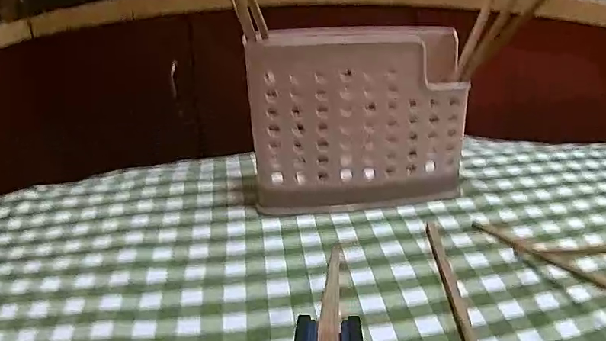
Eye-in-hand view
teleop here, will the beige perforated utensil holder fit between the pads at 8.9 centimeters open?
no
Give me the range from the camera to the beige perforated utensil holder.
35.9 centimeters
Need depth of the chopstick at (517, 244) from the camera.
34.1 centimeters
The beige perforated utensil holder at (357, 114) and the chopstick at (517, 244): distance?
16.0 centimeters
